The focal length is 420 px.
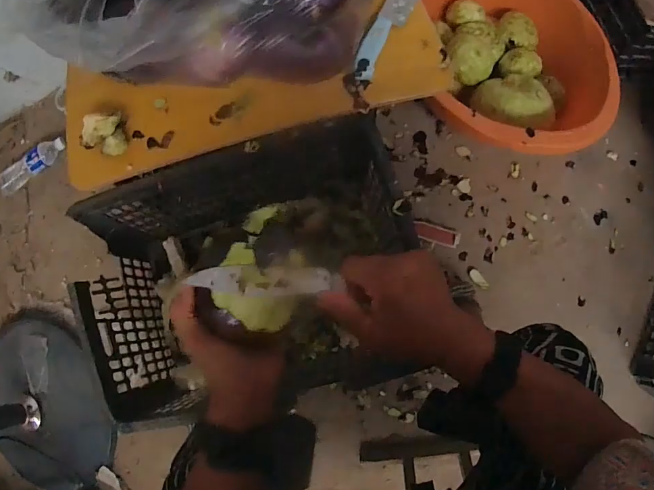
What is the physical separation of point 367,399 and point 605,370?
0.541 meters

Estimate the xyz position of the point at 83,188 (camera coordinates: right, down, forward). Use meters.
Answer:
(-0.362, -0.087, 0.541)

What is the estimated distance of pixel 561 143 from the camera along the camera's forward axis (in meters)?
0.618

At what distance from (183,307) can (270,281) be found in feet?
0.224

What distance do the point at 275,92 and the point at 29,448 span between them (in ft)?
2.922

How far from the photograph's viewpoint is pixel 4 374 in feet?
2.342

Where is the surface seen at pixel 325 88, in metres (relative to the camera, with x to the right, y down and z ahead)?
(0.000, -0.218, 0.551)

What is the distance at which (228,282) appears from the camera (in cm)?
27.7

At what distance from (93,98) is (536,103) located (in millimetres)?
767

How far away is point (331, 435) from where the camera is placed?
0.737 metres

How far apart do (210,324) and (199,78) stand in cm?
28.4

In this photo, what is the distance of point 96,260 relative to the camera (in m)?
0.799

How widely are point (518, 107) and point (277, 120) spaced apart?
17.52 inches

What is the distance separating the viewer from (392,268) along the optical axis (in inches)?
11.90

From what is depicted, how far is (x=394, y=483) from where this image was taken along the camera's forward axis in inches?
27.10

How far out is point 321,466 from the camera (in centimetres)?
71.5

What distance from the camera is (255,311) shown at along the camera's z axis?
0.940 ft

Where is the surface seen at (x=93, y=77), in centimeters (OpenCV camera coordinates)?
(-37.6, -27.6, 55.9)
